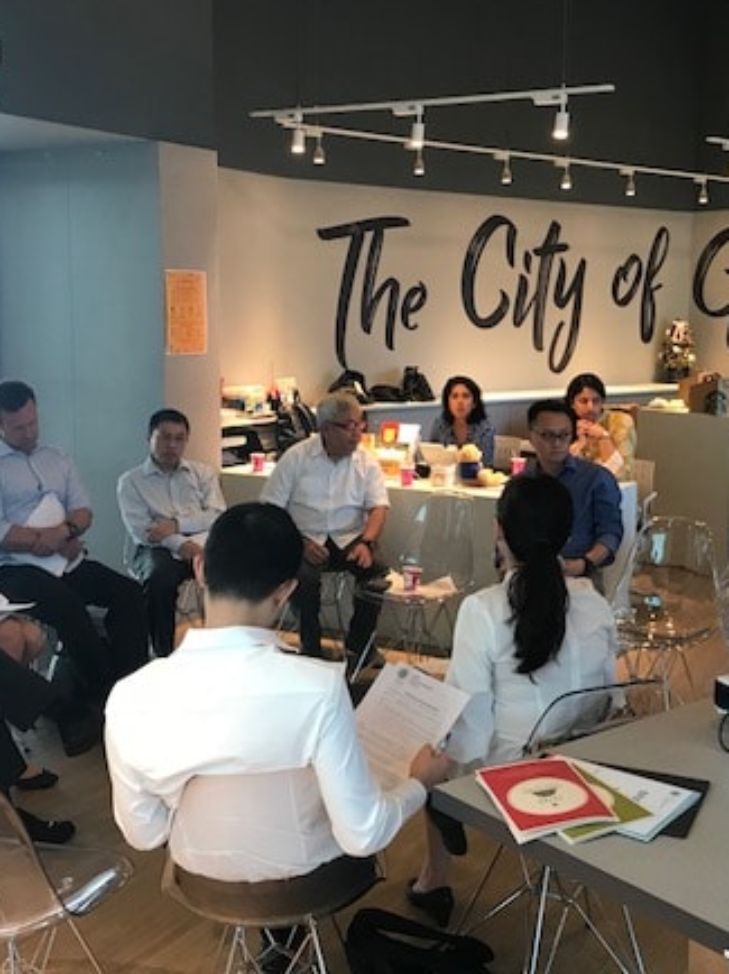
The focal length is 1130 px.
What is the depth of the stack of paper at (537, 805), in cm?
206.6
